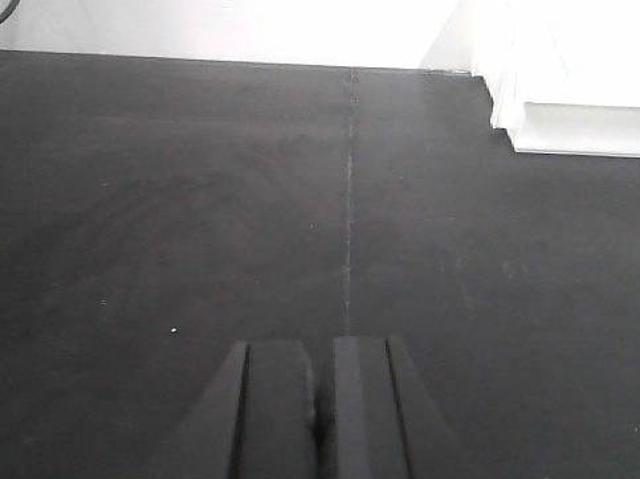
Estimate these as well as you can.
**Question:** The point at [407, 91]: more than 13 inches from the lens or not?
**Answer:** yes

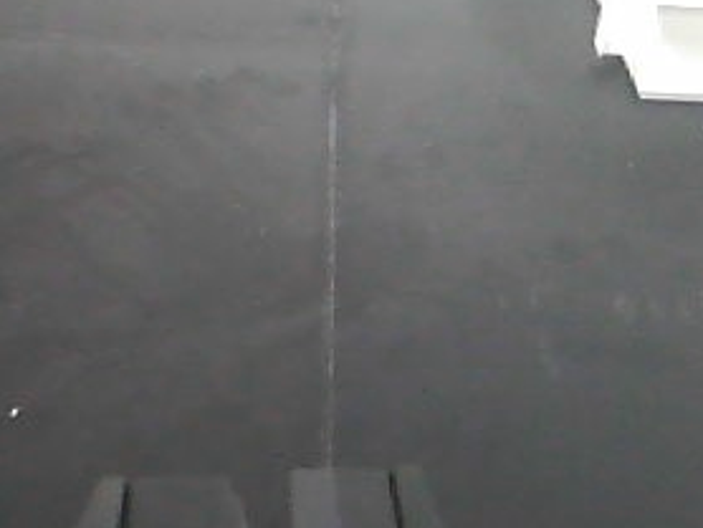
**Question:** The point at [547, 349]: more than 30 inches from the lens or not?
**Answer:** no

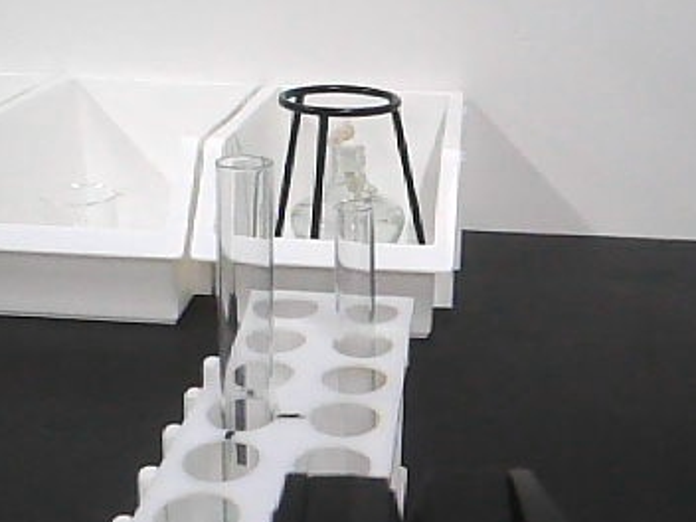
**Question:** The point at [471, 91]: more than 10 inches from the lens or not?
**Answer:** yes

